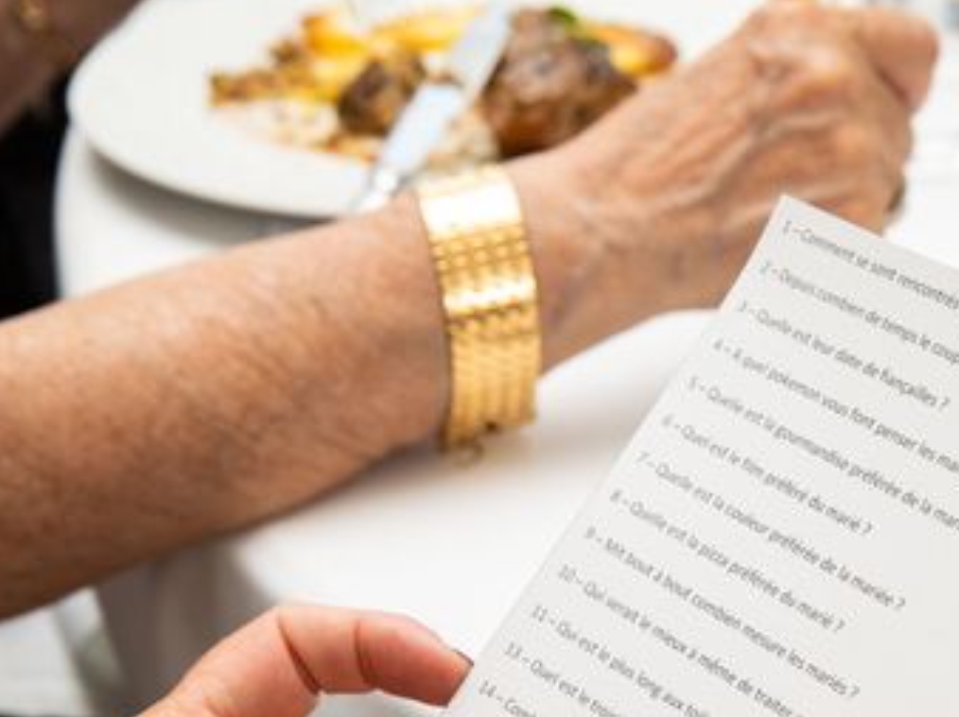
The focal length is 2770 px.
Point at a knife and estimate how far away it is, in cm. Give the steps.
Location: (438, 106)
Opposite edges: (361, 211), (509, 7)
Size in pixels = sqrt((509 - 361)**2 + (211 - 7)**2) = 252 px
True size ~ 9.3 cm
Depth = focal length * true size / size in pixels = 2770 * 9.3 / 252 = 102.2 cm
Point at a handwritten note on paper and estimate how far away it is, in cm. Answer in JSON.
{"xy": [812, 619], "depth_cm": 62.5}
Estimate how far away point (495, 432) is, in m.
0.881
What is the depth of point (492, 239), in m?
0.864
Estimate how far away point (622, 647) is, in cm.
64.6
